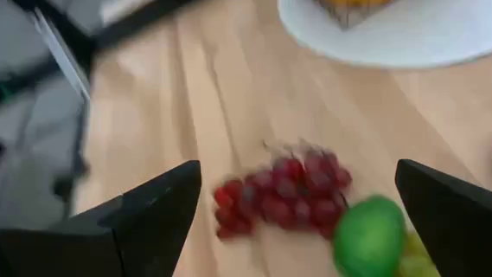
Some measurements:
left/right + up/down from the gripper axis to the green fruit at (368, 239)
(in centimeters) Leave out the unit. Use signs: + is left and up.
[-5.5, -8.3]
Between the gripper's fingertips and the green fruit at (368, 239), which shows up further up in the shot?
the gripper's fingertips
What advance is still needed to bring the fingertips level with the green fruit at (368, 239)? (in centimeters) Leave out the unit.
5.2
